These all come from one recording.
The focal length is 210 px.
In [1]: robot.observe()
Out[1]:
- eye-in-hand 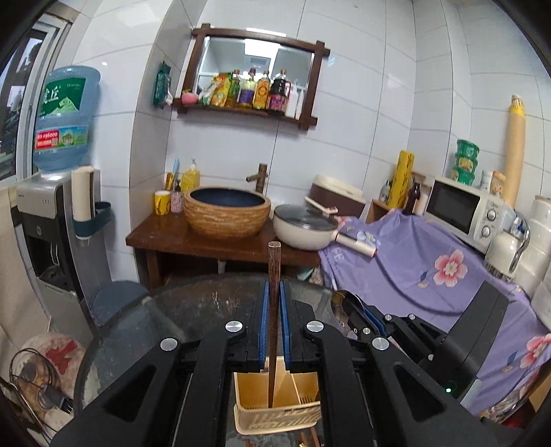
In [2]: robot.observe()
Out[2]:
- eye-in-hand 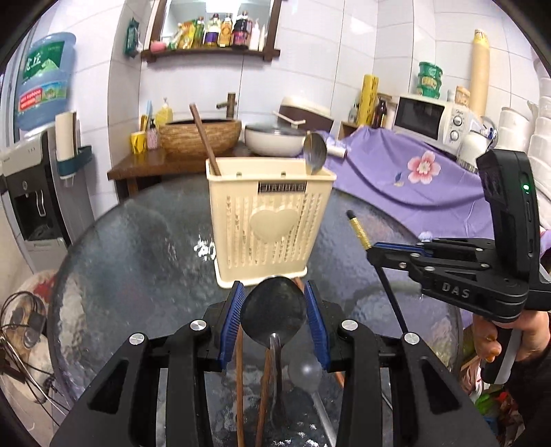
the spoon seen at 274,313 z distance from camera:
10.2 centimetres
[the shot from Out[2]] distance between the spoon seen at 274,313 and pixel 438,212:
81.0 centimetres
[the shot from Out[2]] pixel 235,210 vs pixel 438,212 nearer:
pixel 235,210
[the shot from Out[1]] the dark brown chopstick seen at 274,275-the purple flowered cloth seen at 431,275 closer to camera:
the dark brown chopstick
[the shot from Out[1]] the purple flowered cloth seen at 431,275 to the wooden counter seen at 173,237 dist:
107.7 centimetres
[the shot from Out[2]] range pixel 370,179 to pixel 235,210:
77.2 centimetres
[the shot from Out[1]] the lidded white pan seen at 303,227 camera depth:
79.2 centimetres
